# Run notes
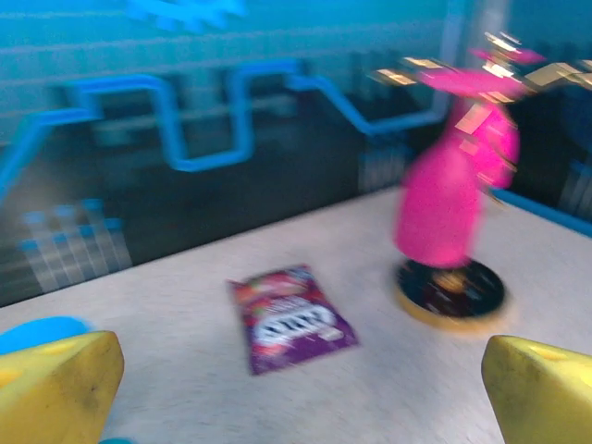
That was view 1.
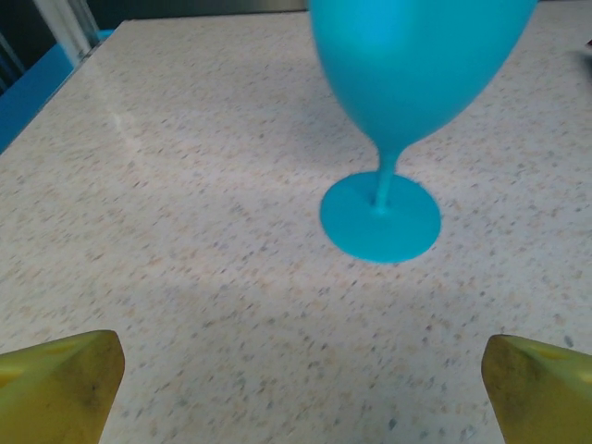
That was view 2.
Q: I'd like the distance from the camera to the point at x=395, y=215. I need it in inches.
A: Approx. 8.8 inches
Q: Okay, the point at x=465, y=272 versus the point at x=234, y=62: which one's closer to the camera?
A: The point at x=465, y=272
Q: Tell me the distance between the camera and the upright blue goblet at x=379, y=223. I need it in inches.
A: Approx. 8.6 inches
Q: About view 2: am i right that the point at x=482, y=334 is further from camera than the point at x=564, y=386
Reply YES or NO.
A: YES
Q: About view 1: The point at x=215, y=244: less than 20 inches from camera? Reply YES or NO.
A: NO
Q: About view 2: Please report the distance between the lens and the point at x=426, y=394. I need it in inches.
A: Approx. 6.3 inches
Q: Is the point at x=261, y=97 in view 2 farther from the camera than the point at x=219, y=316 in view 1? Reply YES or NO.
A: NO
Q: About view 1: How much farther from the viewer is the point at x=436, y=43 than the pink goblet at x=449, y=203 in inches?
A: Approx. 15.9 inches
